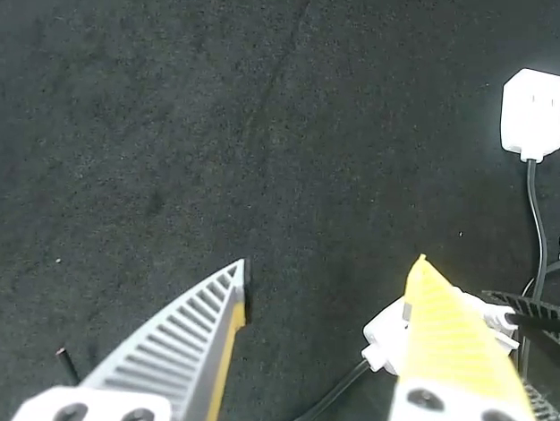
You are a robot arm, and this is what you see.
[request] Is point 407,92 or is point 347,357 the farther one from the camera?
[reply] point 407,92
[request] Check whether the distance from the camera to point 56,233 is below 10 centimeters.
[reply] No.
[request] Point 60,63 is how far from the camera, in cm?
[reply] 23.7
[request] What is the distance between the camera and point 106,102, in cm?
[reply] 23.4
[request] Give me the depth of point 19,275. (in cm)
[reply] 20.8
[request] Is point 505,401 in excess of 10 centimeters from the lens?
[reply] No.
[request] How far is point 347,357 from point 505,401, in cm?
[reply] 15.0
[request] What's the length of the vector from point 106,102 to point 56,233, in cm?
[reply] 7.9
